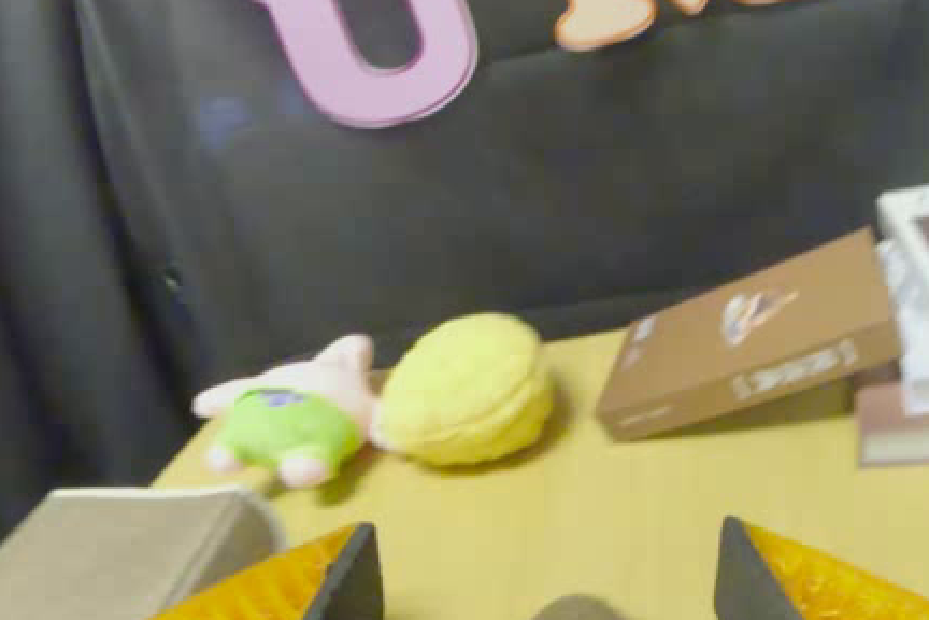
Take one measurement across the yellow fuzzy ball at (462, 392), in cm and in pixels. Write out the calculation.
True size ~ 16.4 cm
Edges: (374, 414), (547, 371)
Size in the image = sqrt((547 - 374)**2 + (414 - 371)**2) = 178 px
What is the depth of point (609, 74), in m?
0.827
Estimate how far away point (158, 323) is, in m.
0.993
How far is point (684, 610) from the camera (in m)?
0.401
